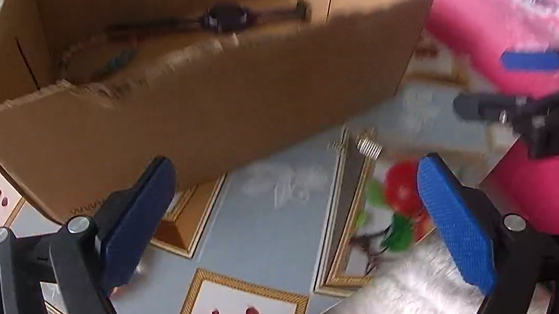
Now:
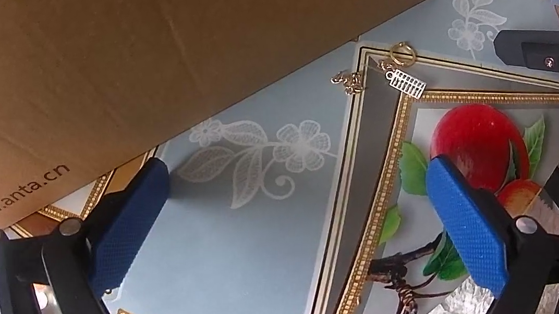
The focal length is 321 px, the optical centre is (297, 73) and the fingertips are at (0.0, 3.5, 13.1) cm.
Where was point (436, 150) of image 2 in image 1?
[386, 184]
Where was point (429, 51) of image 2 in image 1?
[386, 130]
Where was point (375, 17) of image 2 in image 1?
[354, 111]
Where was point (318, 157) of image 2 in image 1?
[322, 183]
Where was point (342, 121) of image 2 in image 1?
[334, 165]
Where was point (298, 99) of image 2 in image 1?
[308, 153]
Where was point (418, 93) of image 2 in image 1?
[376, 155]
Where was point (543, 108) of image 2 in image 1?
[460, 164]
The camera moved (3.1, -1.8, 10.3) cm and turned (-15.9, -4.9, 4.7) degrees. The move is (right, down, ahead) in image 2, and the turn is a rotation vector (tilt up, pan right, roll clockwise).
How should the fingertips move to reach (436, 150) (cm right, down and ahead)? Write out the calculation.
In image 1: (386, 184)
Lens distortion: too large to triangulate
Depth ≈ 11.8 cm
Right of the camera ≈ 5.6 cm
Down from the camera ≈ 3.1 cm
From the fingertips = (right, down, depth) - fingertips = (5.6, 3.1, 11.8) - (0.0, 3.5, 13.1) = (5.6, -0.4, -1.3) cm
Would the fingertips close on that exact spot? no
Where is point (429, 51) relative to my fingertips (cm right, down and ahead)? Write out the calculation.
In image 1: (386, 130)
Lens distortion: too large to triangulate
Depth ≈ 14.7 cm
Right of the camera ≈ 6.4 cm
Down from the camera ≈ -1.1 cm
From the fingertips = (right, down, depth) - fingertips = (6.4, -1.1, 14.7) - (0.0, 3.5, 13.1) = (6.4, -4.6, 1.6) cm
Would the fingertips close on that exact spot? no
